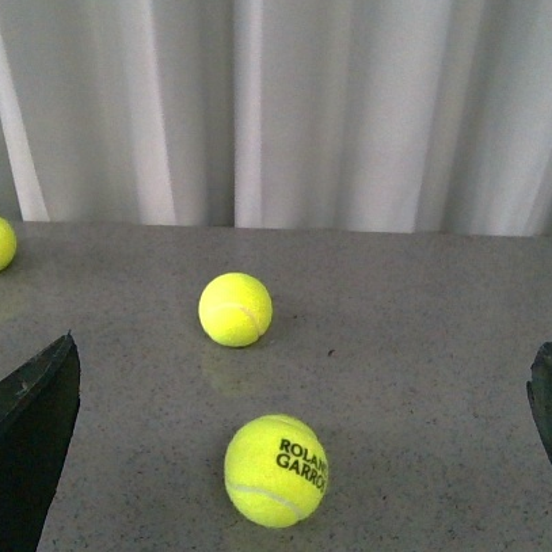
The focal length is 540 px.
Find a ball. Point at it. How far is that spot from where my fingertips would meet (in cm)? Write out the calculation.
Where the fingertips would meet: pixel (293, 354), depth ≈ 10.0 cm
Ball: pixel (277, 468), depth ≈ 32.5 cm
Forward = object depth - fingertip depth = 32.5 - 10.0 = 22.5 cm
Right of the fingertips ≈ 0.8 cm
Down from the fingertips ≈ 12.0 cm
Total distance = √(forward² + right² + down²) = √(22.5² + 0.8² + 12.0²) = 25.5 cm
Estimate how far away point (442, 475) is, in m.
0.39
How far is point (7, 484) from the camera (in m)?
0.08
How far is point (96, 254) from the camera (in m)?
0.65
